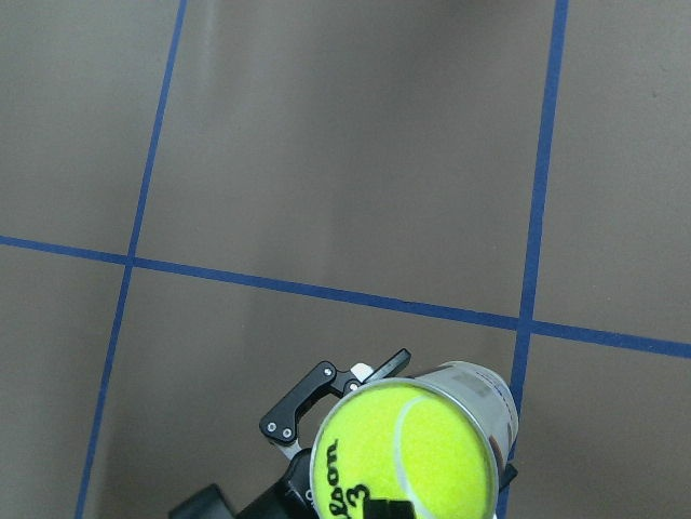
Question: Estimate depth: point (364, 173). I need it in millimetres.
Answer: From where the picture was taken, point (364, 173) is about 446 mm away.

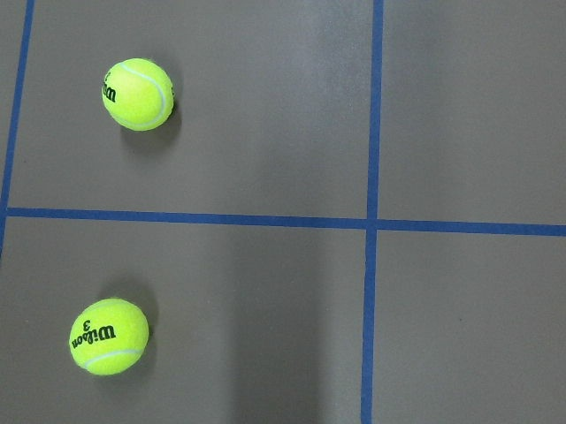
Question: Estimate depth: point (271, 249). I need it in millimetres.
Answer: From where the picture was taken, point (271, 249) is about 405 mm away.

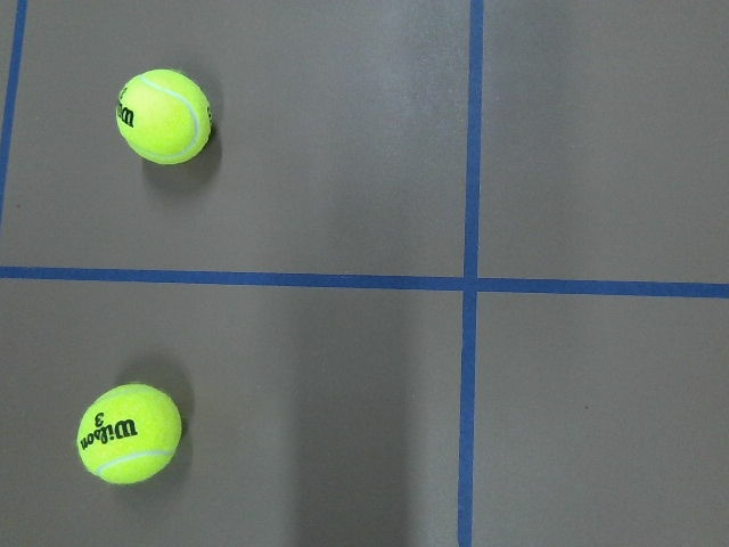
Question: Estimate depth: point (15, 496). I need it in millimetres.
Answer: From where the picture was taken, point (15, 496) is about 425 mm away.

